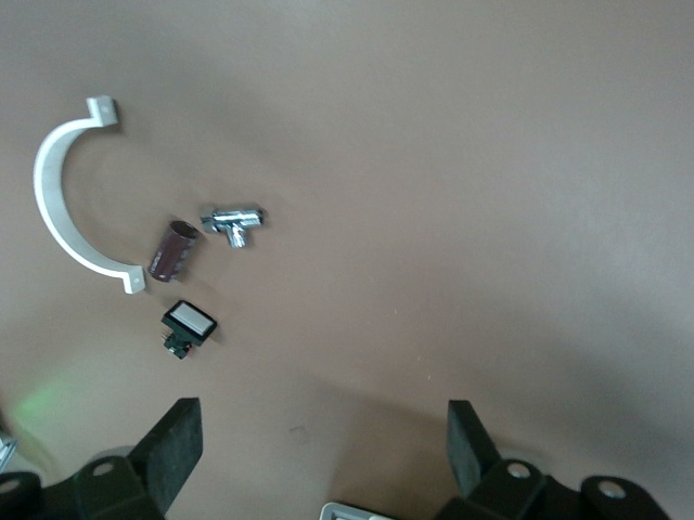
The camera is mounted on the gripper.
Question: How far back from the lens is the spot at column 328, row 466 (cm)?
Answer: 51.7 centimetres

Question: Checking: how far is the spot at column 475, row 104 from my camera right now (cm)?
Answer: 36.1 centimetres

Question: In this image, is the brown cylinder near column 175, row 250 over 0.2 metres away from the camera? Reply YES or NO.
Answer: YES

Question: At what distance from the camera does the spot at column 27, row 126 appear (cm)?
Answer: 42.9 centimetres

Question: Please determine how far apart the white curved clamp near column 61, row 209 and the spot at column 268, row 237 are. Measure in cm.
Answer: 23.0 centimetres

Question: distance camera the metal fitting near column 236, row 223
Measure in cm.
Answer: 40.9 centimetres

